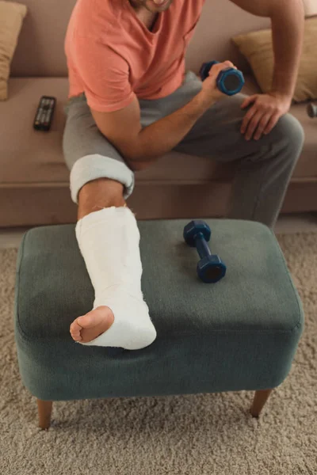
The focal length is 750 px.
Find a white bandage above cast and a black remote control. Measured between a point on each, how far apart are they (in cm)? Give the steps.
White bandage above cast: at (116, 275), depth ≈ 158.9 cm
Black remote control: at (44, 113), depth ≈ 219.4 cm
Difference across the image ≈ 50.6 cm
Depth difference = 219.4 − 158.9 = 60.5 cm
Total distance = √(difference across the image² + depth difference²) = √(50.6² + 60.5²) = 78.9 cm
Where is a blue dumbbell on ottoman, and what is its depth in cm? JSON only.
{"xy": [207, 259], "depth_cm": 168.3}
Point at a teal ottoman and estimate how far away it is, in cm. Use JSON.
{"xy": [181, 317], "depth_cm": 164.2}
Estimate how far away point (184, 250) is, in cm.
179.0
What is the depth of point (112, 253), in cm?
162.7
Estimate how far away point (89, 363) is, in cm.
165.3
